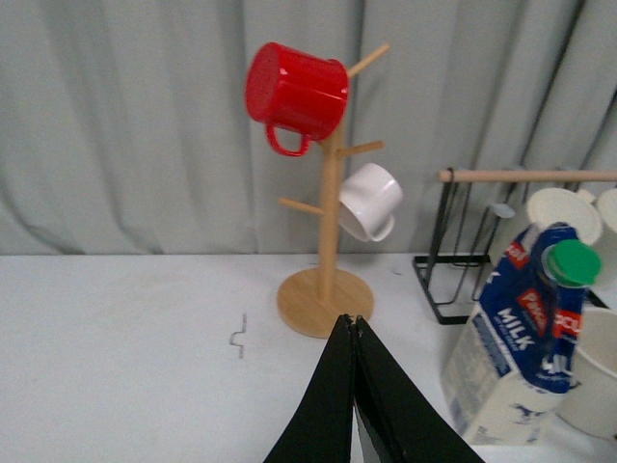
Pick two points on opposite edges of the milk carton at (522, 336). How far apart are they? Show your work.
Real size ≈ 9.1 cm
Edges: (472, 312), (570, 359)
Apparent size = √((570 − 472)² + (359 − 312)²) = 109 px
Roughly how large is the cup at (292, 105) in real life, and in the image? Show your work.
Real size ≈ 8.5 cm
Edges: (278, 153), (307, 54)
Apparent size = √((307 − 278)² + (153 − 54)²) = 103 px
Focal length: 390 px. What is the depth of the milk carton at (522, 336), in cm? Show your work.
Depth = focal length × real size ÷ apparent size = 390 × 9.1 ÷ 109 = 32.6 cm
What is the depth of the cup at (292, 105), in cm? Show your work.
Depth = focal length × real size ÷ apparent size = 390 × 8.5 ÷ 103 = 32.2 cm
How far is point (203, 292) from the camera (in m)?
0.523
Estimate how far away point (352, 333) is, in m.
0.089
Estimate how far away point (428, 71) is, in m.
0.423
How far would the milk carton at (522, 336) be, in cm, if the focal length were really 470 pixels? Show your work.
Depth = focal length × real size ÷ apparent size = 470 × 9.1 ÷ 109 = 39.2 cm
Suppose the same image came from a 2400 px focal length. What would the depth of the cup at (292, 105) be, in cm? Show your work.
Depth = focal length × real size ÷ apparent size = 2400 × 8.5 ÷ 103 = 198.1 cm
